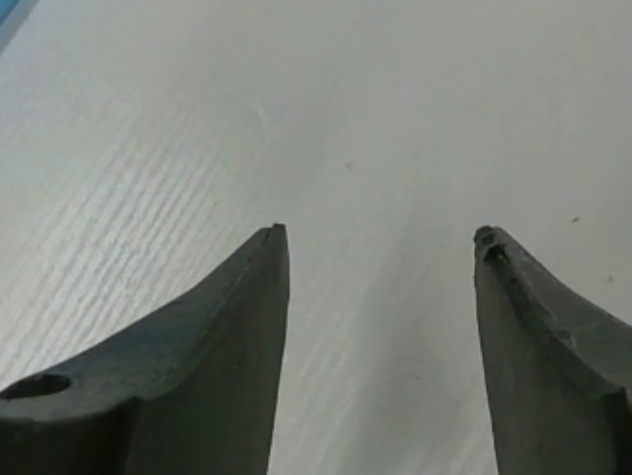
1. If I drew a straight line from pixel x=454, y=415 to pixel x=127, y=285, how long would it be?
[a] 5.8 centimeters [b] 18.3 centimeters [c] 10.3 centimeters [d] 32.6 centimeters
[c] 10.3 centimeters
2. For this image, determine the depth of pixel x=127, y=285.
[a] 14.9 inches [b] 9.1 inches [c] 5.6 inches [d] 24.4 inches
[b] 9.1 inches
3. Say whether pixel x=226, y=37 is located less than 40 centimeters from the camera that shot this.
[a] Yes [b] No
[a] Yes
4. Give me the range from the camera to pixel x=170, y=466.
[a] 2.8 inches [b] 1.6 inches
[a] 2.8 inches
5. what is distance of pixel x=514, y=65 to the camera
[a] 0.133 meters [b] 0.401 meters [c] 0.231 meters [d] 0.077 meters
[c] 0.231 meters
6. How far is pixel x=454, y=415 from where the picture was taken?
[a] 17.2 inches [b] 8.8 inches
[b] 8.8 inches
